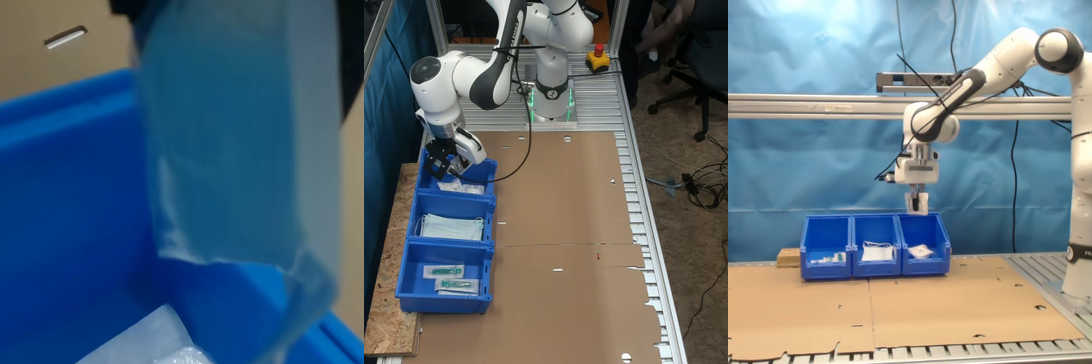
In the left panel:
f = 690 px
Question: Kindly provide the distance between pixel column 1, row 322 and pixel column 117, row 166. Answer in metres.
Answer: around 0.087 m

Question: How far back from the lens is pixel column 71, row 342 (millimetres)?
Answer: around 309 mm

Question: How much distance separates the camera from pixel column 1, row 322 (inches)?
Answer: around 11.5 in

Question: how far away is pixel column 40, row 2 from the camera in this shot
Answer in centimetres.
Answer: around 44.6 cm

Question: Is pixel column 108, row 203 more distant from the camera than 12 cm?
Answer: yep

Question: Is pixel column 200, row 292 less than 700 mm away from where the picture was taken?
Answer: yep

